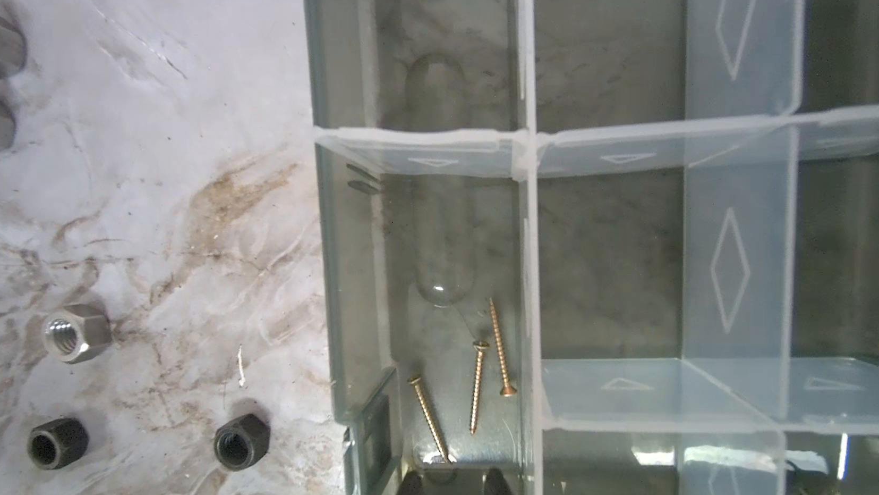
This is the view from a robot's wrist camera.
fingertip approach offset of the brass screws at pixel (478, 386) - 0.062 metres
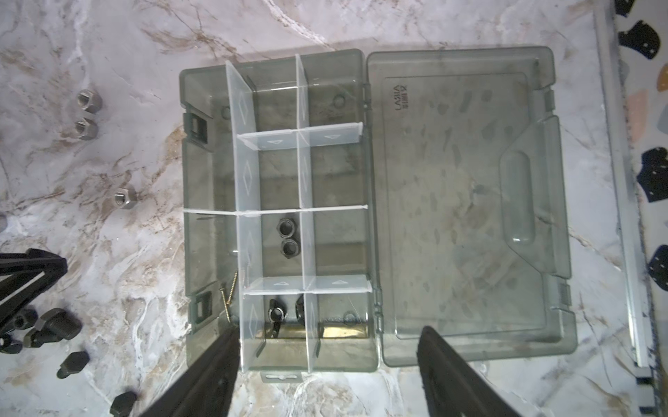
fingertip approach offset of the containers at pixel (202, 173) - 0.205 metres
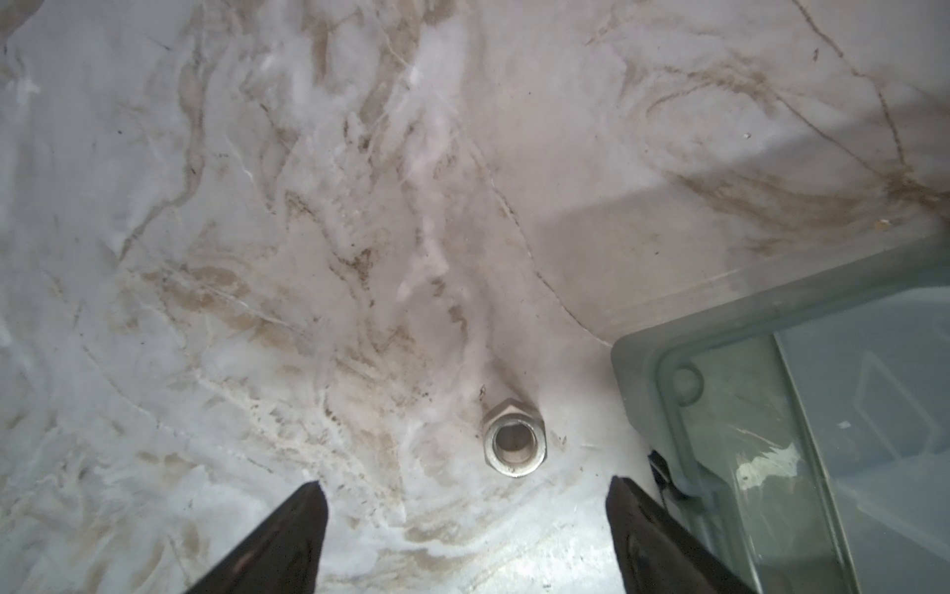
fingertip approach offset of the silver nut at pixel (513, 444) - 0.037 metres
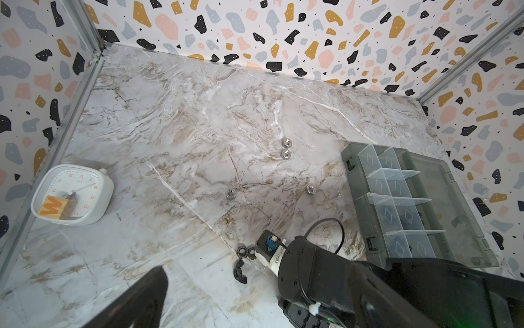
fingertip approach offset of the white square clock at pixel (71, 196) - 0.205 metres
